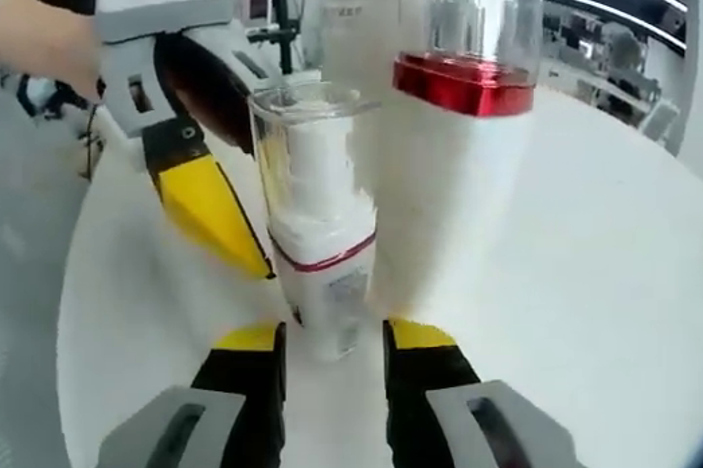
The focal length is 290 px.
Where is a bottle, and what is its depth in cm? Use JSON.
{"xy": [308, 128], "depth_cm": 6.0}
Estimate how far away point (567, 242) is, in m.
0.176
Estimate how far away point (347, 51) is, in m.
0.104
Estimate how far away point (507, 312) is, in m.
0.139
